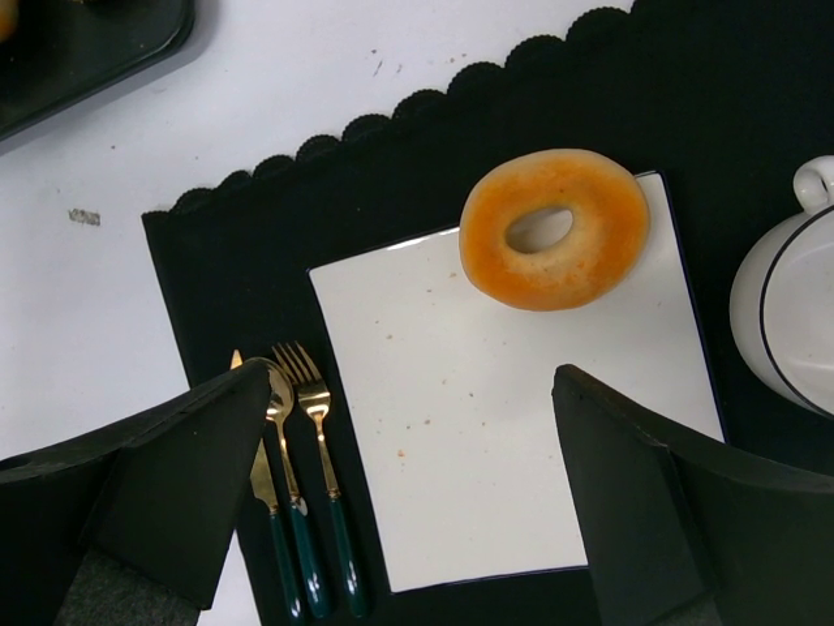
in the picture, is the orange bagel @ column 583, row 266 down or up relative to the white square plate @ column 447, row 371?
up
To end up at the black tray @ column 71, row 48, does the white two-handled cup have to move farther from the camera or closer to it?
farther
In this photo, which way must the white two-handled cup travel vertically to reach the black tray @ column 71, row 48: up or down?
up
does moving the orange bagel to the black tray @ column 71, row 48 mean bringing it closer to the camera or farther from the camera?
farther
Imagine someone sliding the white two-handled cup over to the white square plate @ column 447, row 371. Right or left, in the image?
left
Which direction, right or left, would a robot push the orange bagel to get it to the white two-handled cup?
right
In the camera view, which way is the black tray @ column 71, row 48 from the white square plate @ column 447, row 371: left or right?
left
